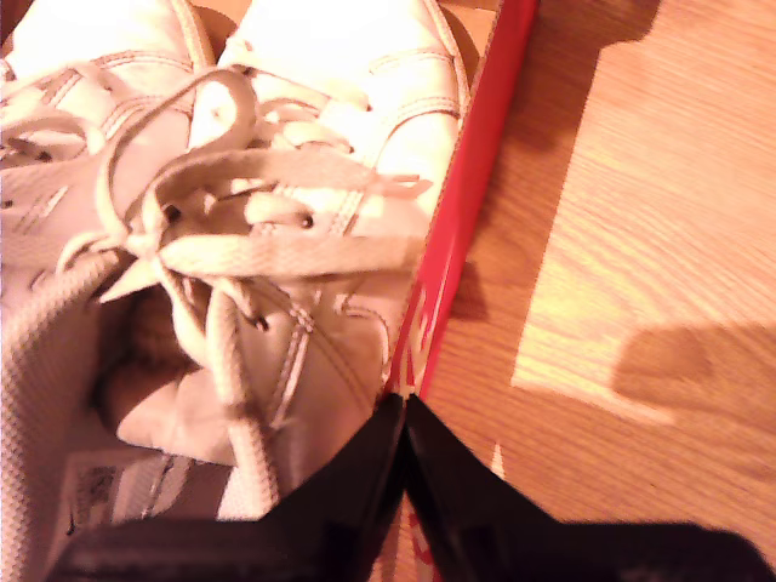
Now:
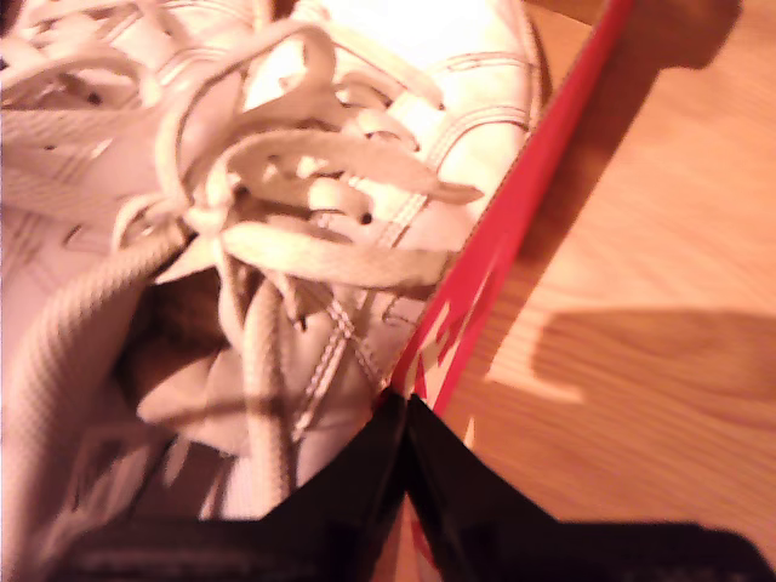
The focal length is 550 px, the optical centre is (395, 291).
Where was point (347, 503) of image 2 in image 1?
on the gripper
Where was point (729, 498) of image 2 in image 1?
[587, 451]
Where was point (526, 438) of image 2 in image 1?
hidden
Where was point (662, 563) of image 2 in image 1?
on the gripper
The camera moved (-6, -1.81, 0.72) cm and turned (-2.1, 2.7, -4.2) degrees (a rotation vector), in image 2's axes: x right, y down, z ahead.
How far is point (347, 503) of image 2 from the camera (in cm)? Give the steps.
In image 1: it moves with the camera, so can't triangulate
Depth ≈ 8.3 cm
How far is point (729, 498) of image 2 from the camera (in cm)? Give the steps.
In image 1: (587, 451)
Lens distortion: small
Without the rotation = (587, 451) rotated by (2.1, -2.7, 4.2) degrees = (545, 440)
Shift in x = 545 − 729 = -184 px
Pixels from centre = 545 − 395 = 150 px
Depth = (focal length × move right − pixels from centre × move ahead) ÷ shift = (550 × (-6) − 150 × 0.72) ÷ (-184) = (-3300 − 108) ÷ (-184) = -3408 ÷ (-184) = 18.5 cm
